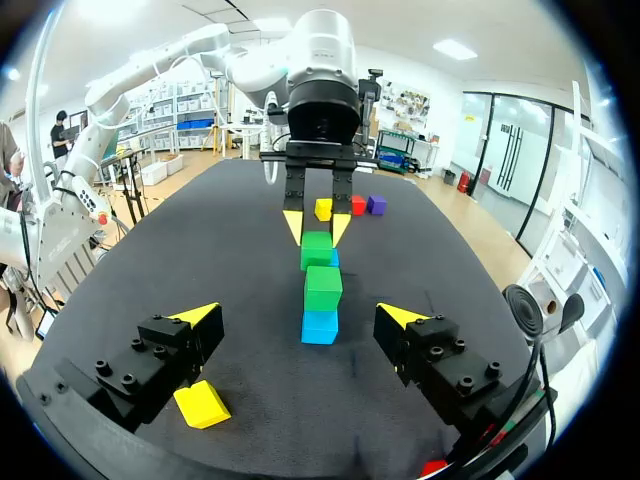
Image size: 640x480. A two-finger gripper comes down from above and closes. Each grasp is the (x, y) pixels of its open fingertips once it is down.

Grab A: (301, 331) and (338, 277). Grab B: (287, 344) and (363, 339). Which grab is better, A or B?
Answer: A

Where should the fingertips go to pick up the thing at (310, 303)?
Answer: [[292, 306], [347, 309]]

